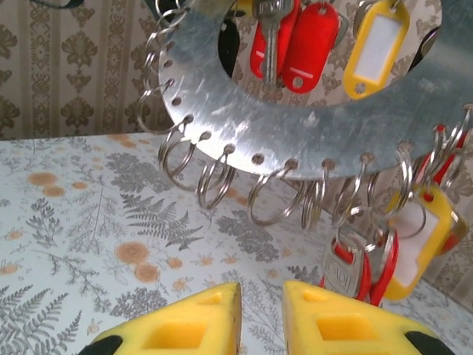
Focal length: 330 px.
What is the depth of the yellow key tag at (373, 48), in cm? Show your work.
Actual size ≈ 2.1 cm
Edges: (356, 41), (395, 57)
Size in pixels = √((395 - 356)² + (57 - 41)²) = 42 px
Distance from the camera = focal length · actual size / size in pixels = 330 · 2.1 / 42 = 16.5 cm
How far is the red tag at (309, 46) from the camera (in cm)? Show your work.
Actual size ≈ 4.6 cm
Edges: (294, 91), (325, 4)
Size in pixels = √((325 - 294)² + (91 - 4)²) = 92 px
Distance from the camera = focal length · actual size / size in pixels = 330 · 4.6 / 92 = 16.5 cm
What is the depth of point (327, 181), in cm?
10.0
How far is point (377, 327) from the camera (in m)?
0.065
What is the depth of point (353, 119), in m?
0.105
